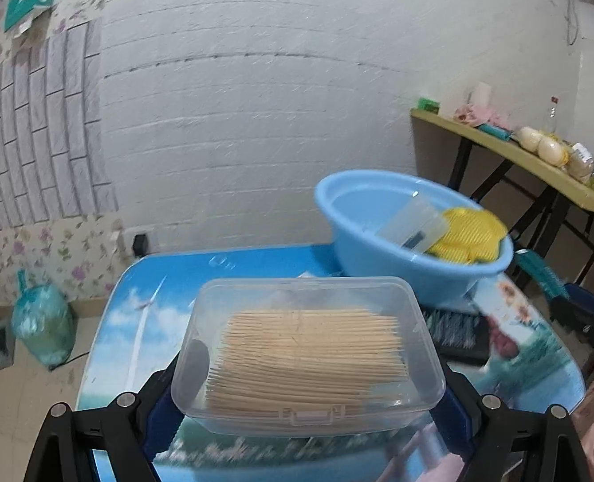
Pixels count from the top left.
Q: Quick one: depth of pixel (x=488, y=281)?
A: 34.7cm.
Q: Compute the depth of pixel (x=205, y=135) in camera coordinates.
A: 65.8cm.
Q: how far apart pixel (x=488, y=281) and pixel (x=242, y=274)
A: 36.8cm.
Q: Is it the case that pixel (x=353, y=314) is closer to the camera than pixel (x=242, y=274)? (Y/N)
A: Y.
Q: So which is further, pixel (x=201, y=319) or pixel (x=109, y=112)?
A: Pixel (x=109, y=112).
